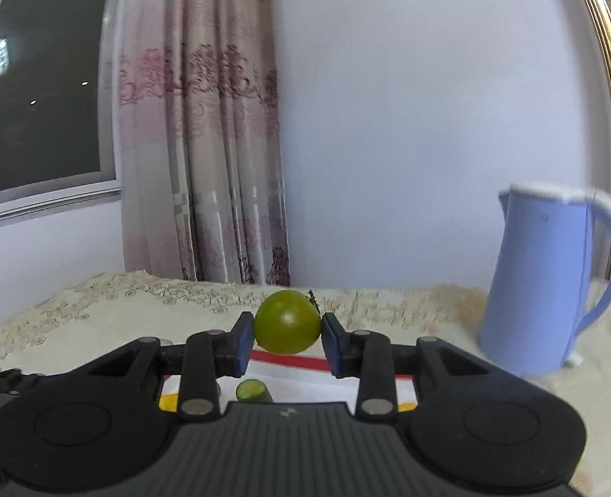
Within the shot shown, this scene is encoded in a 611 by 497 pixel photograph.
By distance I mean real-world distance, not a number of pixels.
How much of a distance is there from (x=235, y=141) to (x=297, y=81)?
411 millimetres

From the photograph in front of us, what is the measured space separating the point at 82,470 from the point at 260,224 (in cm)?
117.6

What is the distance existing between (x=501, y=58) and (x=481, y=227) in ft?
1.917

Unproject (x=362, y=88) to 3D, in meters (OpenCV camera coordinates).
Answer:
(0.224, -0.601, 1.034)

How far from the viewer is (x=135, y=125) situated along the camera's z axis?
801 mm

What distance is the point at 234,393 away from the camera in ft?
1.071

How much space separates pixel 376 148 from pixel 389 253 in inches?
15.59

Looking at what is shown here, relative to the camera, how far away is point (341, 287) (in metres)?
1.301

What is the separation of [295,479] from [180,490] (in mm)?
18

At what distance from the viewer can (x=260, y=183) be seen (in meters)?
1.174

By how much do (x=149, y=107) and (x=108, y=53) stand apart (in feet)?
1.268

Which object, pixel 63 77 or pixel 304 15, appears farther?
pixel 304 15

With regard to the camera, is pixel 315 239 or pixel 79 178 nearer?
pixel 79 178

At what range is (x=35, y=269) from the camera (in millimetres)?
722

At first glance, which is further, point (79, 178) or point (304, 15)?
point (304, 15)

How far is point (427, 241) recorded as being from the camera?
104.6 centimetres

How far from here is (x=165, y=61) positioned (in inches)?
31.12

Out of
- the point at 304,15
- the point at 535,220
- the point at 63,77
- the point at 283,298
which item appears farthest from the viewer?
the point at 304,15

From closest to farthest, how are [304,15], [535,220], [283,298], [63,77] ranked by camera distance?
[283,298], [535,220], [63,77], [304,15]

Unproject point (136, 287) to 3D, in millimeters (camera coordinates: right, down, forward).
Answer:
(-403, 95, 650)

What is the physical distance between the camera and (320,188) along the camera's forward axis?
125.5cm

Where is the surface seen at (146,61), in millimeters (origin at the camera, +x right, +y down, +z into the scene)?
(-491, -590, 739)

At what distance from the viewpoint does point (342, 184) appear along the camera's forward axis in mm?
1193
